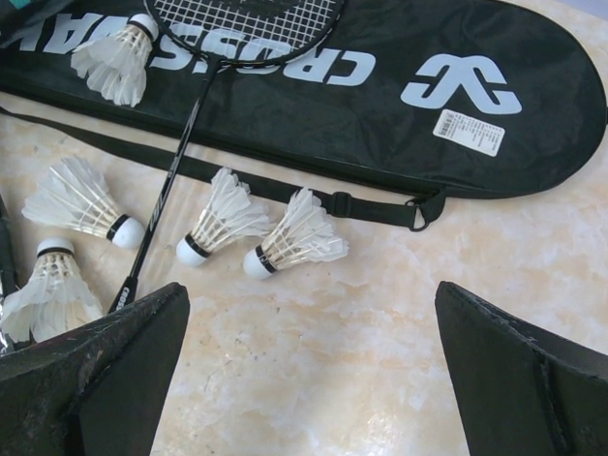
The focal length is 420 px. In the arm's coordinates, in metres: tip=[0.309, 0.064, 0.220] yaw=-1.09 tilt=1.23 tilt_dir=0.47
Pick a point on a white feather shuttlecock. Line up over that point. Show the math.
White feather shuttlecock: pixel (52, 305)
Spot straight below the gripper: (305, 350)
Gap right in the image ≈ -0.190 m
Gap up in the image ≈ 0.027 m
Image right, in the arm's axes = (cos(yaw), sin(yaw)) = (cos(-1.09), sin(-1.09)) = (0.462, -0.887)
Image up, in the arm's axes = (-sin(yaw), cos(yaw)) = (0.887, 0.462)
Move = gap right · image right + gap up · image up = -0.190 · (0.462, -0.887) + 0.027 · (0.887, 0.462) = (-0.064, 0.181) m
Goal = tip + move = (0.309, 0.064) + (-0.064, 0.181) = (0.245, 0.245) m
Distance to move = √((-0.064)² + 0.181²) = 0.192 m
Already lined up (within 0.02 m)? 0.192 ≥ 0.02, so no
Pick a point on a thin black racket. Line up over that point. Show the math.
Thin black racket: pixel (238, 33)
Spot straight below the gripper: (305, 350)
Gap right in the image ≈ -0.072 m
Gap up in the image ≈ 0.299 m
Image right, in the arm's axes = (cos(yaw), sin(yaw)) = (cos(-1.09), sin(-1.09)) = (0.462, -0.887)
Image up, in the arm's axes = (-sin(yaw), cos(yaw)) = (0.887, 0.462)
Move = gap right · image right + gap up · image up = -0.072 · (0.462, -0.887) + 0.299 · (0.887, 0.462) = (0.232, 0.202) m
Goal = tip + move = (0.309, 0.064) + (0.232, 0.202) = (0.541, 0.266) m
Distance to move = √(0.232² + 0.202²) = 0.308 m
Already lined up (within 0.02 m)? 0.308 ≥ 0.02, so no
